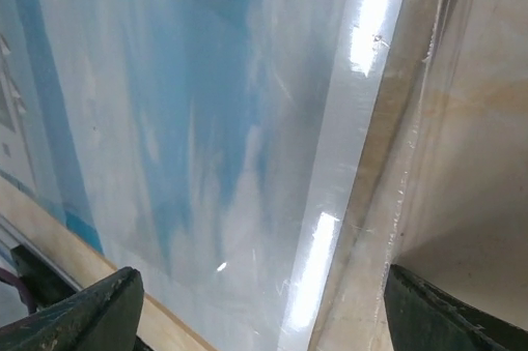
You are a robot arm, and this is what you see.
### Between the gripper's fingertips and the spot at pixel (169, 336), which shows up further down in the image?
The spot at pixel (169, 336)

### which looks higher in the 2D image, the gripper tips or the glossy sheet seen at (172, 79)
The glossy sheet seen at (172, 79)

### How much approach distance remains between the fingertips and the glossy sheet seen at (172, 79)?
5.9 cm

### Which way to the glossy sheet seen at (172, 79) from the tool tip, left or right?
Left

